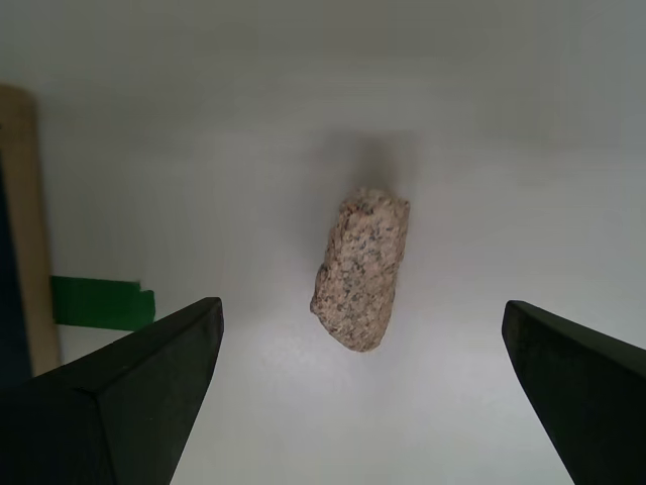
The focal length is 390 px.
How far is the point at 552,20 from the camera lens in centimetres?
13.8

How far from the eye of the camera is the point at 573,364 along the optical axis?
3.16 inches

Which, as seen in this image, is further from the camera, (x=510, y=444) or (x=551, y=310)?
(x=510, y=444)

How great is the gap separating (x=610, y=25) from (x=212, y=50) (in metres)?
0.145

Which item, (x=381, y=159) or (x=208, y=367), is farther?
(x=381, y=159)

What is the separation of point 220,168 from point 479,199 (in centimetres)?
10.8

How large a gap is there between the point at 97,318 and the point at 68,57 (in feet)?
0.391

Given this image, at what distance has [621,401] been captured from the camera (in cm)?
6.9

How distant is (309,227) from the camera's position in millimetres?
170

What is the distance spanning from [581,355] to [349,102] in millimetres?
117

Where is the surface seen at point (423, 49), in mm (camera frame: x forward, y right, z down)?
(145, 34, -73)

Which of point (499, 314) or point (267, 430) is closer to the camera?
point (499, 314)

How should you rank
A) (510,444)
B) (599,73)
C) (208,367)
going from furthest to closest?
(510,444) > (599,73) > (208,367)

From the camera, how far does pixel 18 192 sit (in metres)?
0.171

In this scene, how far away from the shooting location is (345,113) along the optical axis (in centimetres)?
15.5

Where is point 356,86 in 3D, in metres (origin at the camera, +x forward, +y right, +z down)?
(0.152, 0.010, -0.062)

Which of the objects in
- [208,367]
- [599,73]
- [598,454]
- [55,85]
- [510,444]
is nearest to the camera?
[598,454]

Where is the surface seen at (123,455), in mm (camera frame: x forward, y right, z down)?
(65, -35, 35)

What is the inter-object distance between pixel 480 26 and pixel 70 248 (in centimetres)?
20.1

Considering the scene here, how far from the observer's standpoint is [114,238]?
18.2cm

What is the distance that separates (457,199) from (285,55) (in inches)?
3.49

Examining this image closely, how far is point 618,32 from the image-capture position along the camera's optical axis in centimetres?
13.7

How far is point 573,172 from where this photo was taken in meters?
0.151
